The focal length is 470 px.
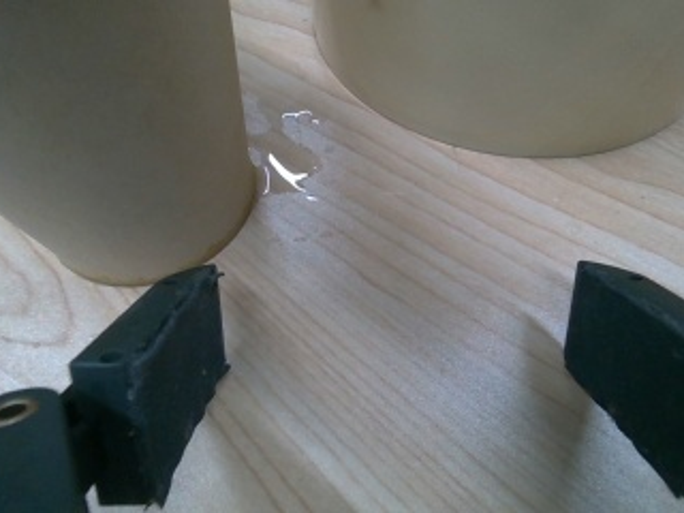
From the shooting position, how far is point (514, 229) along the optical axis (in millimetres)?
118

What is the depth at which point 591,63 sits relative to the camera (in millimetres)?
102

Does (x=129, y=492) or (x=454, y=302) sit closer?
(x=129, y=492)

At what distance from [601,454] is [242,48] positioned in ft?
0.505

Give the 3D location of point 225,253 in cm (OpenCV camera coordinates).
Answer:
(-2.9, -0.1, 11.8)

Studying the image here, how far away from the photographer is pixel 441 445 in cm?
9.4

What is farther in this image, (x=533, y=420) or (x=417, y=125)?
(x=417, y=125)

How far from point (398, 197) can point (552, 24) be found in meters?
0.052

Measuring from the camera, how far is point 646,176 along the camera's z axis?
0.412 ft

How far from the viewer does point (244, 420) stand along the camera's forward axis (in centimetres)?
9.7

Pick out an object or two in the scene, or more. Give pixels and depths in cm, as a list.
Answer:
- larger beige container (546, 65): 10.3 cm
- small paper cup (73, 129): 6.8 cm

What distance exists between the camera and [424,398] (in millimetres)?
98

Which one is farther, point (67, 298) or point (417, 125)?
point (417, 125)

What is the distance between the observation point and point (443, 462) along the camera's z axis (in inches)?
3.62

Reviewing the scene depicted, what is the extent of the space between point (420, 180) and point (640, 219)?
58mm

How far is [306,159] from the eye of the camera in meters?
0.132

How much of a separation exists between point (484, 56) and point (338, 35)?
0.048m

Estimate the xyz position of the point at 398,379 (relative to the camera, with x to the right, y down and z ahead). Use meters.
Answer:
(0.012, 0.027, 0.100)
